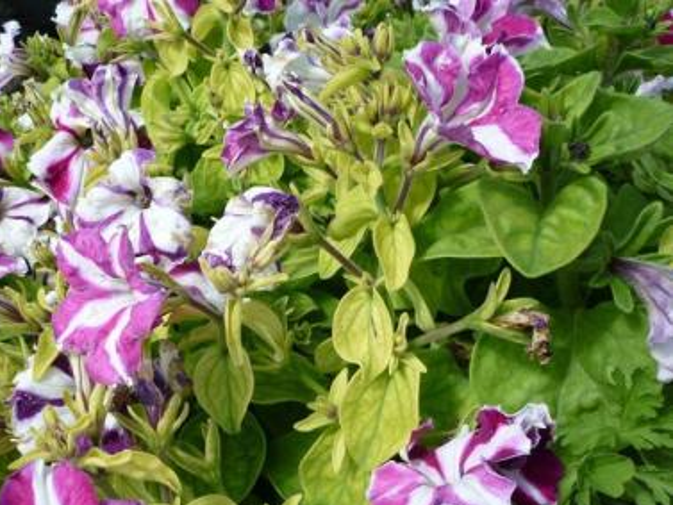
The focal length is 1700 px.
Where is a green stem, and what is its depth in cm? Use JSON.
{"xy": [441, 332], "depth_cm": 68.9}
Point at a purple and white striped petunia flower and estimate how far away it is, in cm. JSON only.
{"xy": [104, 304], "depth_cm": 65.3}
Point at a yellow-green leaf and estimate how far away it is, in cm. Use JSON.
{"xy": [393, 250], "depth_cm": 67.2}
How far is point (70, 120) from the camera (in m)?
0.82
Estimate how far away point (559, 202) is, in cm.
69.1
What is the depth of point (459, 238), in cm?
69.2
